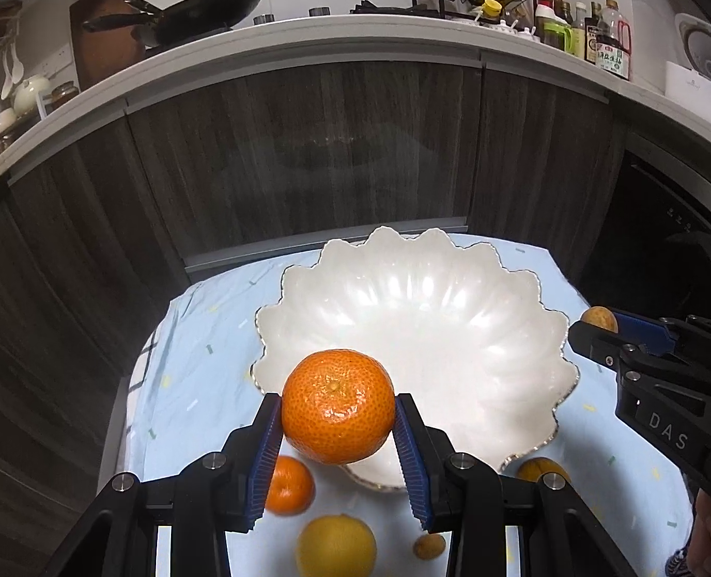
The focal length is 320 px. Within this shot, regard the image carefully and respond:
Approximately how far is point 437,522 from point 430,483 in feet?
0.033

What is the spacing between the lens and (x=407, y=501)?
0.205m

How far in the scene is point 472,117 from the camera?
483 mm

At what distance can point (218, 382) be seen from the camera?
291 millimetres

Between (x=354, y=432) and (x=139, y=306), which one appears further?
(x=139, y=306)

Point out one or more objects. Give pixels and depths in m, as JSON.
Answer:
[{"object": "light blue cloth", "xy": [196, 362], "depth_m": 0.309}, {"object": "smaller mandarin", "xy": [289, 486], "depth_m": 0.190}, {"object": "yellow lemon", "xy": [336, 556], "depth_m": 0.140}, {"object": "small brown fruit", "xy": [429, 545], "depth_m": 0.165}, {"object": "large orange mandarin", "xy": [338, 405], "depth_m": 0.100}, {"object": "white scalloped bowl", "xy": [423, 300], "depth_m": 0.358}]

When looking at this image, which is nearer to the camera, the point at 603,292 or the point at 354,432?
the point at 354,432

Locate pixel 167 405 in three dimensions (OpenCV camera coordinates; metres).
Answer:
(-0.191, 0.116, 0.267)

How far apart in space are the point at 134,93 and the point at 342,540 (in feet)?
2.007

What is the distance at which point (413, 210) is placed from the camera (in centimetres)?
59.8

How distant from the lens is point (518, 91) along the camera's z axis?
449 millimetres

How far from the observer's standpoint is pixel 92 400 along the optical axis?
23.02 inches

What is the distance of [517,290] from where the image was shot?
1.008 ft

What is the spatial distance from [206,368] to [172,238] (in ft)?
1.141

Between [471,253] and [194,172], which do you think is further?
[194,172]

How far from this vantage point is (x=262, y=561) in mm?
165

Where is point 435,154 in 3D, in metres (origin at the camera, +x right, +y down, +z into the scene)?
(0.145, -0.243, 0.526)

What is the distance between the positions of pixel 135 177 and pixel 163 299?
0.290 metres
